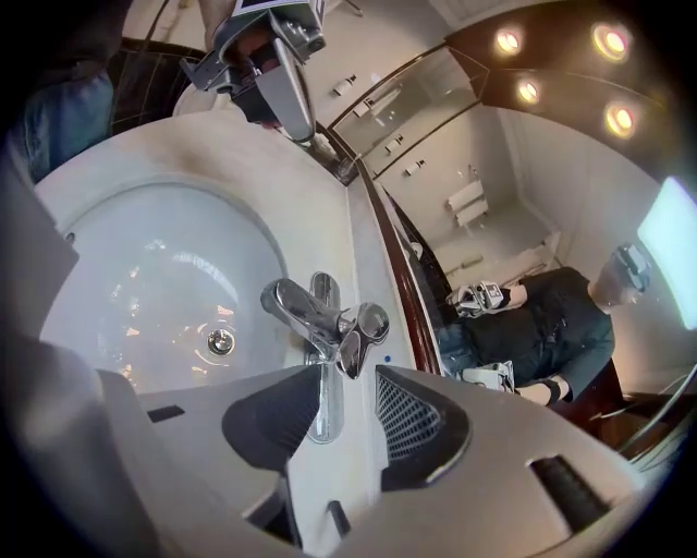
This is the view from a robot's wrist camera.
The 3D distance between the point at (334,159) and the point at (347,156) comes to 0.080 metres.
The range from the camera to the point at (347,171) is 0.740 metres.
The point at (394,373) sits 0.092 metres from the camera.
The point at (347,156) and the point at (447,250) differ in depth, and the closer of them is the point at (347,156).
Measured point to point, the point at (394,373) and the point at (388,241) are 0.330 metres apart.
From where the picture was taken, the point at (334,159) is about 0.834 metres away.
